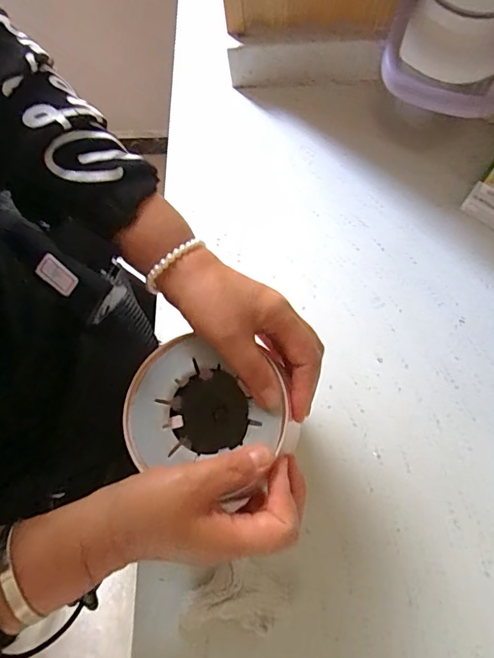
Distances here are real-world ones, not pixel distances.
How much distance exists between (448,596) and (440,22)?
49.5 cm

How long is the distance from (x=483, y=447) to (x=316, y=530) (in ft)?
0.570

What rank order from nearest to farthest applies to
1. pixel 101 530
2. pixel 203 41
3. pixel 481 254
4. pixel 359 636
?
pixel 101 530
pixel 359 636
pixel 481 254
pixel 203 41

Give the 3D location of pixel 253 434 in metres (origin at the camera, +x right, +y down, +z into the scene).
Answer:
(0.005, 0.065, 0.286)

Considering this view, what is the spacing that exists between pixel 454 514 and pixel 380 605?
10.0 cm

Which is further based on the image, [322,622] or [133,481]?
[322,622]

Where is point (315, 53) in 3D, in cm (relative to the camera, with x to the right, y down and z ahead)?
(8.1, -32.4, 47.0)

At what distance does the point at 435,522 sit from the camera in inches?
15.75

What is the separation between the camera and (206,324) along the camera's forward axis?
263 mm

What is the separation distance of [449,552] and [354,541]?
0.084m

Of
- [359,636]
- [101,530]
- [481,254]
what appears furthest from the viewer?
[481,254]

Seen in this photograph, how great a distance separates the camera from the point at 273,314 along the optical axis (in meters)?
0.274

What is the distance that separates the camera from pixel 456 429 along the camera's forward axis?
41.4 cm

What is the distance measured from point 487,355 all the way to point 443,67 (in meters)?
0.280

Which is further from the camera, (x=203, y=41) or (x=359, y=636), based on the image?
(x=203, y=41)

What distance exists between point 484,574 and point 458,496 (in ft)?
0.208

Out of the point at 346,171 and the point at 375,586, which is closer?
the point at 375,586

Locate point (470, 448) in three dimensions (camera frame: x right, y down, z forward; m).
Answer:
(0.212, 0.110, 0.409)

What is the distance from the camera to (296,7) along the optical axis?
1.474ft

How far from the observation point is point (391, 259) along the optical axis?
1.494 feet

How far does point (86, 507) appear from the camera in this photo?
262 millimetres

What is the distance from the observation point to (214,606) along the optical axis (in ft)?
1.230

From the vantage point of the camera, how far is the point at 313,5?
44.2 centimetres
